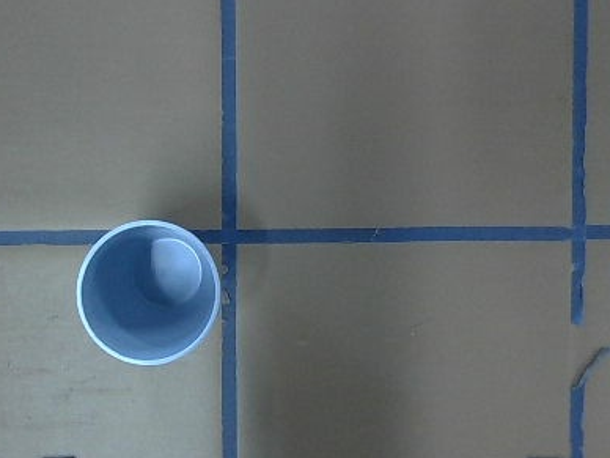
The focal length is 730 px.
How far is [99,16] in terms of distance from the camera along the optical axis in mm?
480

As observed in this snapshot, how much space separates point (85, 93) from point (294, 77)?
0.143 m

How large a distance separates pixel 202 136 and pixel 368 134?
0.114 meters

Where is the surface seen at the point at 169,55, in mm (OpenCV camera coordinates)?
(-92, -118, 486)

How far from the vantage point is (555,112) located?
0.513 meters

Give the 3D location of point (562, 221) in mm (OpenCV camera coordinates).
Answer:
(176, -6, 518)

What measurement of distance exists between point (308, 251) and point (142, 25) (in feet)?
0.627

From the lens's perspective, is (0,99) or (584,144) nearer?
(0,99)

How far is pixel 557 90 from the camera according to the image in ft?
1.682

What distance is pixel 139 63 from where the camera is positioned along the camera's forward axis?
48.5 cm

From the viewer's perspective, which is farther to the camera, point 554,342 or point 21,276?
point 554,342

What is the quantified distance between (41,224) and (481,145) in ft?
1.005

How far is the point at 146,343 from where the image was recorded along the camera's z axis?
0.435 meters

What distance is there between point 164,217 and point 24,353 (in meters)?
0.134

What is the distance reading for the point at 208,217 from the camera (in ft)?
1.626

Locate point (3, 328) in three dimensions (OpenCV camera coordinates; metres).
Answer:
(-0.207, 0.068, 0.486)

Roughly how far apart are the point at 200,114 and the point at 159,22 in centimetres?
6.8

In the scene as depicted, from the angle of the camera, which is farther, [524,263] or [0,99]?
[524,263]

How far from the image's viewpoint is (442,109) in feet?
1.660

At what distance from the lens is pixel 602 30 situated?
0.513 meters

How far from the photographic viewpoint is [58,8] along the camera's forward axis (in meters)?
0.477
